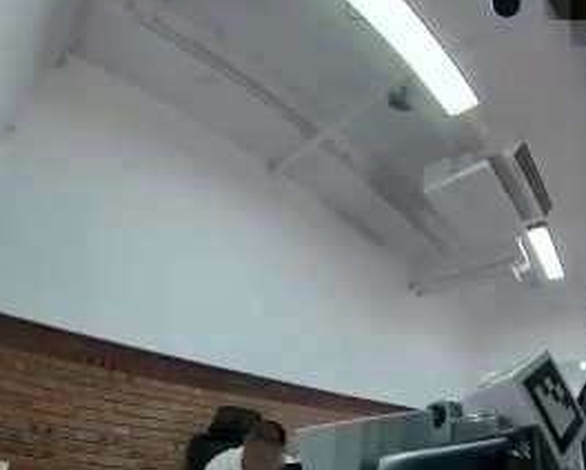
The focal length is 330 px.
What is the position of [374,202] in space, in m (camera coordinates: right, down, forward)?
(0.676, -0.283, 2.860)

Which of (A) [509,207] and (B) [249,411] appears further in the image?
(A) [509,207]

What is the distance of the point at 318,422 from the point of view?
2.193 metres

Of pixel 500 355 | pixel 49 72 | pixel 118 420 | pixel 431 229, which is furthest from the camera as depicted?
pixel 500 355

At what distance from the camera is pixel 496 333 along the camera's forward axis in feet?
12.917

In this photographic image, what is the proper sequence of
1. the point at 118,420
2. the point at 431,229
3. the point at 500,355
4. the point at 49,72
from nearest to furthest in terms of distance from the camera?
the point at 118,420 < the point at 49,72 < the point at 431,229 < the point at 500,355

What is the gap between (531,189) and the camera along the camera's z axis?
6.610 ft

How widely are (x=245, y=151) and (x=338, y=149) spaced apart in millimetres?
657

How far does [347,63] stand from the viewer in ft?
6.724

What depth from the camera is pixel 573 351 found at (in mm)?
3060

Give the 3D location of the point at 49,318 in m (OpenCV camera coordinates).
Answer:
(-1.102, 0.317, 1.281)

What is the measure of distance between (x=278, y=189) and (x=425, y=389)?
2.456 meters

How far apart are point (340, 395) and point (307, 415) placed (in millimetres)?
358

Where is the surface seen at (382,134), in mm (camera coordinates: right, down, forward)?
(640, -744, 2463)

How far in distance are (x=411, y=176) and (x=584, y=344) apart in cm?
284.4

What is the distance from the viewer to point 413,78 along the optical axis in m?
1.760

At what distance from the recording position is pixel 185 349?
1.651 meters

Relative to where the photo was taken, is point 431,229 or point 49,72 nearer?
point 49,72

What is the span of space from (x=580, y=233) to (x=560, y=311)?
4.093ft

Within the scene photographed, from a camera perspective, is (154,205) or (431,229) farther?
(431,229)

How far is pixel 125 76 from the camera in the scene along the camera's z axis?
198.8 centimetres

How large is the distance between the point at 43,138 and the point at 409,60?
72.22 inches

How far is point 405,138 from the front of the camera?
2474mm
